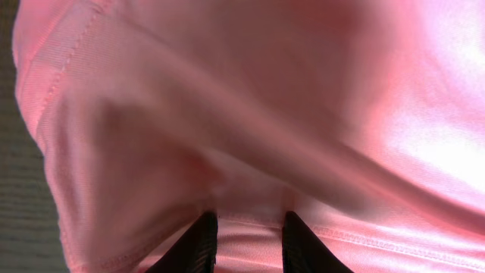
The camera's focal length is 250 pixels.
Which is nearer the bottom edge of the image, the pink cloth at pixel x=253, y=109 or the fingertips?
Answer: the fingertips
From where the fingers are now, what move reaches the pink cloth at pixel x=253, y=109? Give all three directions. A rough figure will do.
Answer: 0 centimeters right / 4 centimeters up / 1 centimeter forward
